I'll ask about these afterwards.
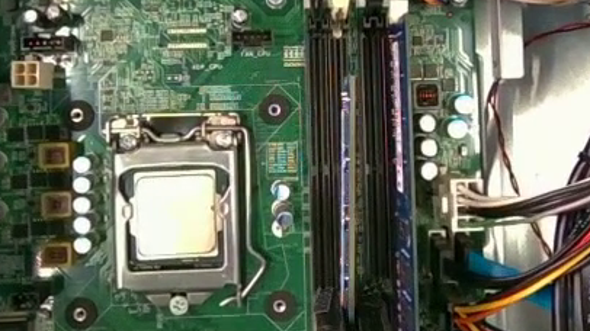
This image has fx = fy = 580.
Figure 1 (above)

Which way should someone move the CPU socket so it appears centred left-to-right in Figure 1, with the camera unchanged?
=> right
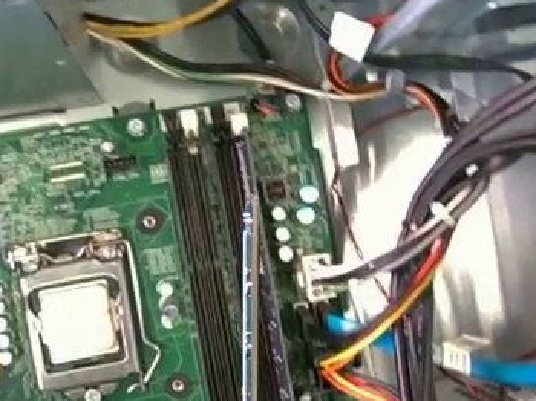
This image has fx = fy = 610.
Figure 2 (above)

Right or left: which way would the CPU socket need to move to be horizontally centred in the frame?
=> right
